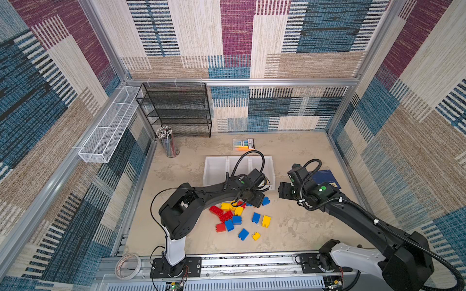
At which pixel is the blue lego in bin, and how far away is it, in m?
(230, 226), 0.832 m
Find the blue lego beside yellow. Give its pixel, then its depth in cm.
(256, 217), 87.2 cm
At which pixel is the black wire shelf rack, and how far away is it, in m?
(183, 108), 1.112 m
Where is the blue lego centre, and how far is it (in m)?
(237, 220), 0.851 m
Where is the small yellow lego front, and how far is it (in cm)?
(256, 236), 81.8 cm
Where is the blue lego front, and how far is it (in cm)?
(243, 234), 82.3 cm
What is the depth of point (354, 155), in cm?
102.9
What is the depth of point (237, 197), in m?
0.645
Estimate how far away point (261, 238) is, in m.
0.822
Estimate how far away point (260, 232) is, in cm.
82.5
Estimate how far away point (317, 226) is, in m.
0.852
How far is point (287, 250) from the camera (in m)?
0.796
